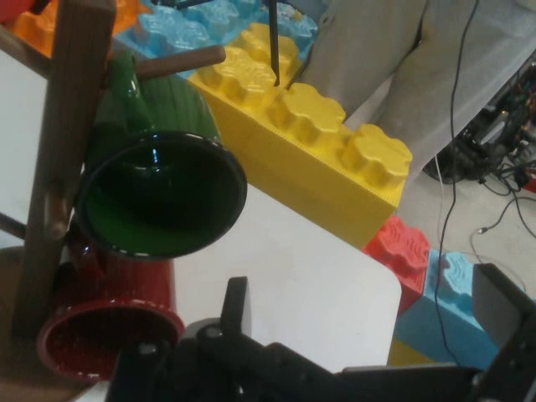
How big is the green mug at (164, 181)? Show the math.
True size ≈ 10.5 cm
Edge pixels: (146, 258), (188, 84)
Apparent size = sqrt((188 - 146)^2 + (258 - 84)^2) = 179 px
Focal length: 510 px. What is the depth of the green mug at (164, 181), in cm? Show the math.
Distance = focal length * true size / apparent size = 510 * 10.5 / 179 = 29.9 cm
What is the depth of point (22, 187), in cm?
51.4
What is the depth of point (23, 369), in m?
0.388
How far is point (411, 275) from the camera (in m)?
1.020
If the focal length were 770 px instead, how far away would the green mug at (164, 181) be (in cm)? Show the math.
Distance = focal length * true size / apparent size = 770 * 10.5 / 179 = 45.2 cm
